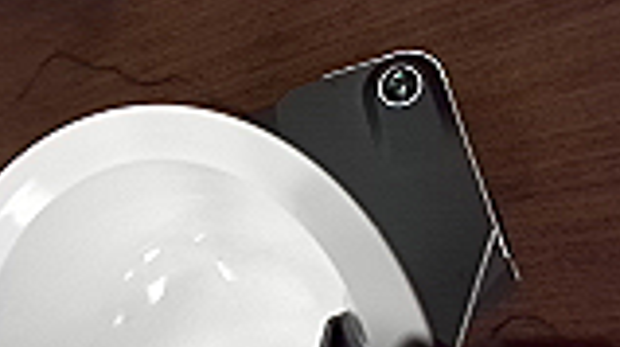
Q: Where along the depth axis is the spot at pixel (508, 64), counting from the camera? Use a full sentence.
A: The z-distance from the camera to the spot at pixel (508, 64) is 61.8cm.
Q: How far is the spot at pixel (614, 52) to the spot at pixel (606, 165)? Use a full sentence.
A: The actual distance between the spot at pixel (614, 52) and the spot at pixel (606, 165) is close to 18.5cm.
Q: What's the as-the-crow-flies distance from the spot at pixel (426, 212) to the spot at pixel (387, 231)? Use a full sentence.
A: The real-world distance between the spot at pixel (426, 212) and the spot at pixel (387, 231) is approximately 5.1cm.
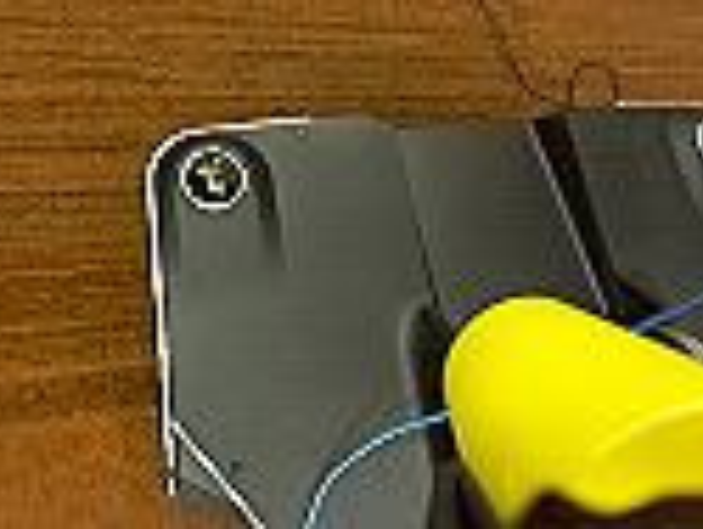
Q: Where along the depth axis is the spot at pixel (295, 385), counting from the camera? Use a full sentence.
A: The z-distance from the camera to the spot at pixel (295, 385) is 40.7cm.
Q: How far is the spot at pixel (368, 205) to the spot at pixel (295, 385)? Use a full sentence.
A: The actual distance between the spot at pixel (368, 205) and the spot at pixel (295, 385) is close to 16.8cm.
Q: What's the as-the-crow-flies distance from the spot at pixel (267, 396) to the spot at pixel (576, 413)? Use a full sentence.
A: The real-world distance between the spot at pixel (267, 396) and the spot at pixel (576, 413) is approximately 29.4cm.
